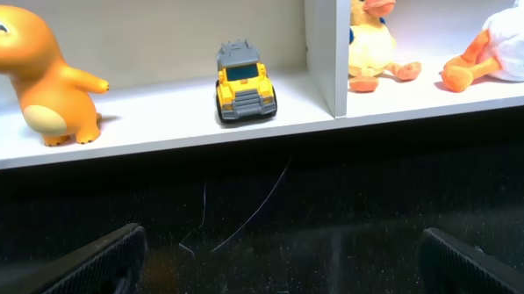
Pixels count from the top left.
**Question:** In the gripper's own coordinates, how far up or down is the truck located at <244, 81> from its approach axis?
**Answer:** up 16 mm

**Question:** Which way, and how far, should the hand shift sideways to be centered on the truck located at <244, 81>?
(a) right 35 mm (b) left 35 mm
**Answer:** b

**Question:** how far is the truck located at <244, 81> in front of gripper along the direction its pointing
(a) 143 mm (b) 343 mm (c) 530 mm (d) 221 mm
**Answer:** d

